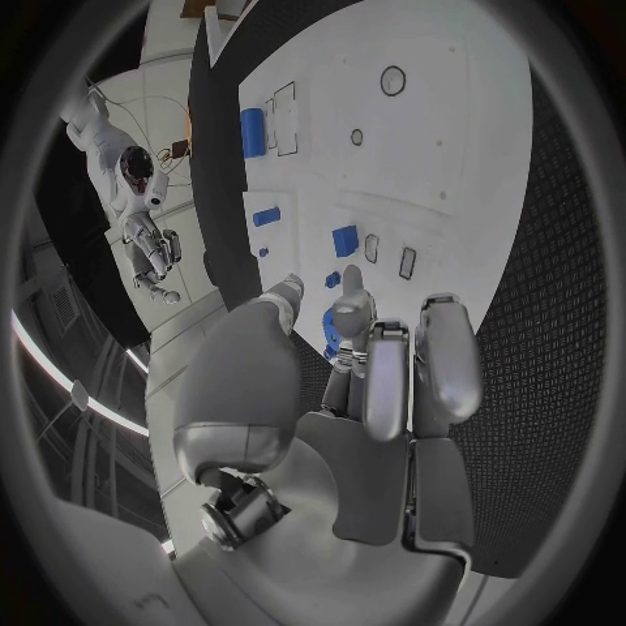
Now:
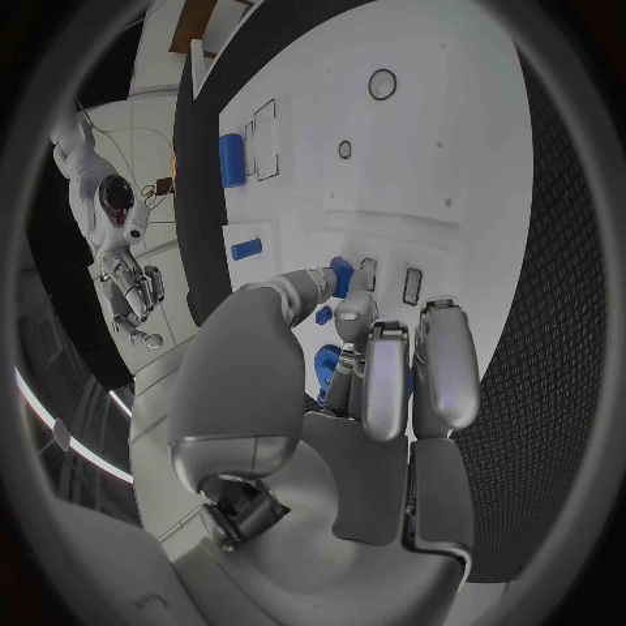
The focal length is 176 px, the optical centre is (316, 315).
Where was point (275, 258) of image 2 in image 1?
[292, 227]
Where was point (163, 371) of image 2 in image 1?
[179, 327]
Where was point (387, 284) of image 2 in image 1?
[387, 259]
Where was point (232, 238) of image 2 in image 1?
[252, 205]
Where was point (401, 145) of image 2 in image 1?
[405, 140]
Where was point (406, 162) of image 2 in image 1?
[408, 155]
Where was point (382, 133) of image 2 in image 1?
[390, 127]
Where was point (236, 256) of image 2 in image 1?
[257, 222]
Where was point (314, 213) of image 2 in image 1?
[329, 190]
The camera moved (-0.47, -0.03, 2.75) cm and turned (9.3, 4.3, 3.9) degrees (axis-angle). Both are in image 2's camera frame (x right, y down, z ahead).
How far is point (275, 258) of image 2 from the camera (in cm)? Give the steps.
In image 1: (292, 227)
Lens distortion: too large to triangulate
Depth by eye ≈ 20.1 cm
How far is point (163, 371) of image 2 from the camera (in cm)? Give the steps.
In image 1: (179, 327)
Lens distortion: too large to triangulate
Depth by eye ≈ 148.2 cm
